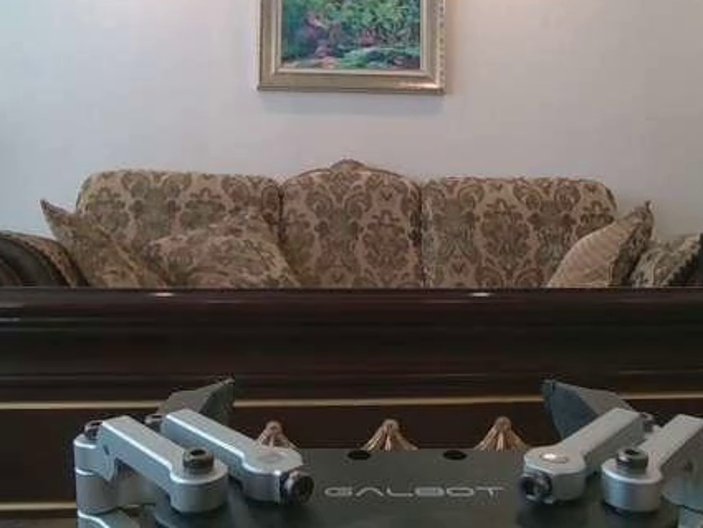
Range to pixel (166, 201)?
A. 2.28 m
B. 1.42 m
C. 0.89 m

A

Taking depth into account, what's the distance between pixel (166, 201) and pixel (614, 328)?
A. 8.99 m
B. 1.93 m
C. 0.90 m
D. 4.17 m

B

What distance is pixel (290, 181) from the camera at?
A. 5.18 m
B. 2.40 m

B

From where this photo was taken, how far away is pixel (424, 204)?
A. 1.18 m
B. 0.59 m
C. 2.37 m

C

What's the 3D distance pixel (111, 341) to pixel (693, 14)?
A. 2.99 m
B. 1.60 m

A

How far from the camera would you say pixel (111, 341) is?
A. 0.57 m
B. 0.40 m
C. 0.20 m
D. 0.28 m

A

Are the camera and pixel (693, 14) separated by more than 7 m?
A. Yes
B. No

B

Which is closer to where the photo was taken from, pixel (541, 48) or pixel (614, 328)?
A. pixel (541, 48)
B. pixel (614, 328)

B

